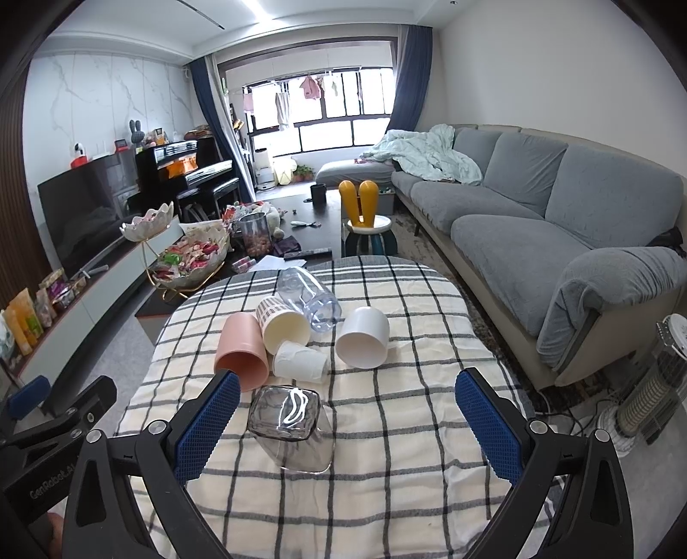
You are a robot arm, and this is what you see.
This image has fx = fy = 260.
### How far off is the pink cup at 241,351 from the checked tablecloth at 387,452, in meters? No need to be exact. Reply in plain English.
Looks like 0.21 m.

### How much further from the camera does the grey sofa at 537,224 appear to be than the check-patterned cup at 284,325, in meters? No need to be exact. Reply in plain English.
by 0.60 m

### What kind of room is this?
A living room

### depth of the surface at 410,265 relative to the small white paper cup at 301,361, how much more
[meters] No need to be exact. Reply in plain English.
The gap is 0.24 m.

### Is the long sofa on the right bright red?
No, it's grey.

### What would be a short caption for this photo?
Robot gripper facing cups on a table

